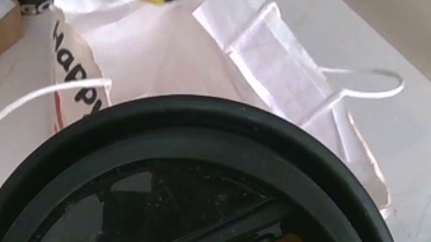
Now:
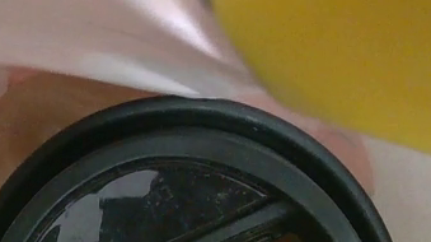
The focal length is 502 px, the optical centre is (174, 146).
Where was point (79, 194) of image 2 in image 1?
moved
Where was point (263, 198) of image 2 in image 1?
moved
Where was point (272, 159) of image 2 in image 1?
moved
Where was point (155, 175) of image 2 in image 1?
moved
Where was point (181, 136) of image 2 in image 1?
moved
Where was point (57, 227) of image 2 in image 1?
moved
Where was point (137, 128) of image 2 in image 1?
on the gripper
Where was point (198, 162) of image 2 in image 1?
moved
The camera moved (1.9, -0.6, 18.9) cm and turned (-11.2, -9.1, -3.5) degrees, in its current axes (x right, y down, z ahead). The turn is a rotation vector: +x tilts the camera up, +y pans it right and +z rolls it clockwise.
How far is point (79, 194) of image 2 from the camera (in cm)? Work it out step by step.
Match in image 1: it moved, so can't triangulate
Depth by eye ≈ 8.7 cm
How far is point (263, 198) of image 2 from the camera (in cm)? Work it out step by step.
Match in image 1: it moved, so can't triangulate
Depth by eye ≈ 8.9 cm
